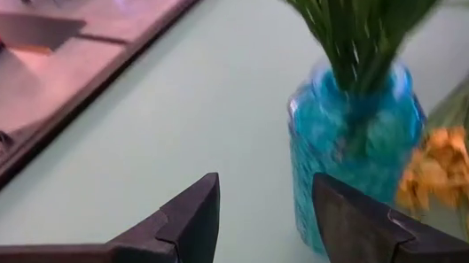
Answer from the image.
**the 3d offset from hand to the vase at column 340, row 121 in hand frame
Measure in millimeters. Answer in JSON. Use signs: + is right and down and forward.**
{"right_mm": 28, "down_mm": -24, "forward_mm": 7}

